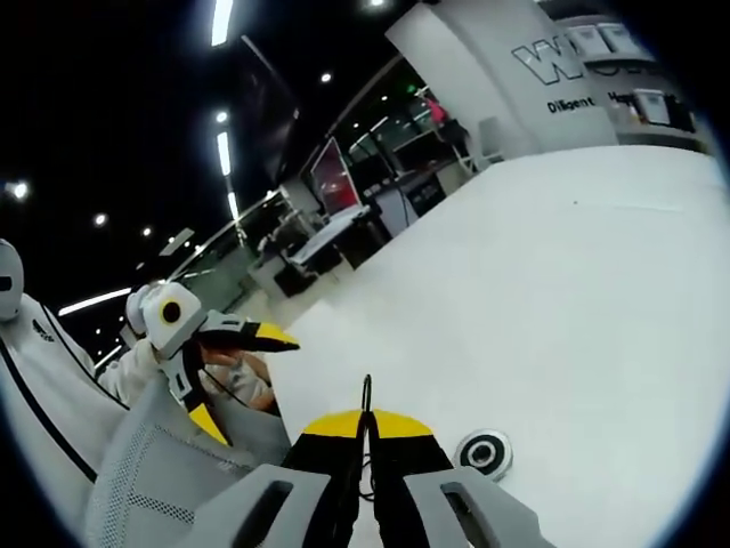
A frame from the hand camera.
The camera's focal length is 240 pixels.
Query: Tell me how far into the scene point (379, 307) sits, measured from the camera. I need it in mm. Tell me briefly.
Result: Its depth is about 407 mm.
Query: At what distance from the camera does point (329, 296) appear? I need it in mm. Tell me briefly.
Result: It's about 589 mm away.
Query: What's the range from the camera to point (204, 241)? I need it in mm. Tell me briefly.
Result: 4119 mm or so.
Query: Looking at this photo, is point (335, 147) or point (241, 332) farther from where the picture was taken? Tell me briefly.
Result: Point (335, 147), I'd say.
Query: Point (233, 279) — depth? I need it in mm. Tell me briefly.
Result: Roughly 4345 mm from the viewpoint.
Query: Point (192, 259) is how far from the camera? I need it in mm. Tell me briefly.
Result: Its depth is about 4052 mm.
